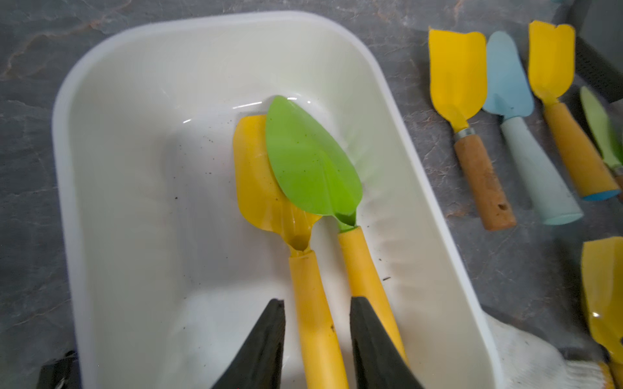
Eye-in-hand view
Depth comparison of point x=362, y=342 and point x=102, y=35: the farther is point x=102, y=35.
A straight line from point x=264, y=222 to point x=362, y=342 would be 3.3in long.
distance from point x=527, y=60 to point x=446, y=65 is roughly 5.9in
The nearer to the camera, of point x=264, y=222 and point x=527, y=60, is point x=264, y=222.
